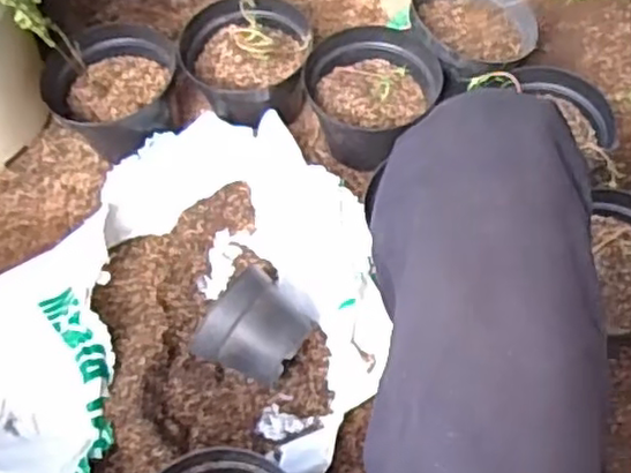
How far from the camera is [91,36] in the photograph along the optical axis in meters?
1.13

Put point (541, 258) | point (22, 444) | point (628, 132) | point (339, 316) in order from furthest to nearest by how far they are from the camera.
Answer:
1. point (628, 132)
2. point (339, 316)
3. point (22, 444)
4. point (541, 258)

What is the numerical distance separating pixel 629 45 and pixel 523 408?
860 millimetres

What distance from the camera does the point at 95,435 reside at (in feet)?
2.57

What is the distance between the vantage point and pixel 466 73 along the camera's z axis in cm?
94.1

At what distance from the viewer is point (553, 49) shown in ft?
3.55

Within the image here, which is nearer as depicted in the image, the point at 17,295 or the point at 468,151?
the point at 468,151

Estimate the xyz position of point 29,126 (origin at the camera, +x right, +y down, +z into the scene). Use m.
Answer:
(-0.379, -0.146, 1.021)

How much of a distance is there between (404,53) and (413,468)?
2.146ft

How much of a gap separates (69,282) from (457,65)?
1.755 feet

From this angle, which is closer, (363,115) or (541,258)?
(541,258)

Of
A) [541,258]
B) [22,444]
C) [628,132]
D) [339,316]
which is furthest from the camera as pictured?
[628,132]

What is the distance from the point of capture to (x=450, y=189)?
0.41m

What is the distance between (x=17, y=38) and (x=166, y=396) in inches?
17.95

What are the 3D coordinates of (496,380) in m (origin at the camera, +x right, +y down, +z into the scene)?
(0.096, 0.076, 0.393)

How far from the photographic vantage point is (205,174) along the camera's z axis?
0.97 m

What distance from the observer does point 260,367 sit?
798 mm

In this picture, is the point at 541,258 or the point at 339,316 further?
the point at 339,316

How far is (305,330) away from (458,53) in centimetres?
40.4

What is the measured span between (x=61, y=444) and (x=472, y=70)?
2.109ft

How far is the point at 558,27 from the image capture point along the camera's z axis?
1.10m

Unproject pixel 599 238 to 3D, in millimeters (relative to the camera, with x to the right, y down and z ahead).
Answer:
(325, 2, 847)

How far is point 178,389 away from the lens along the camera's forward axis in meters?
0.83
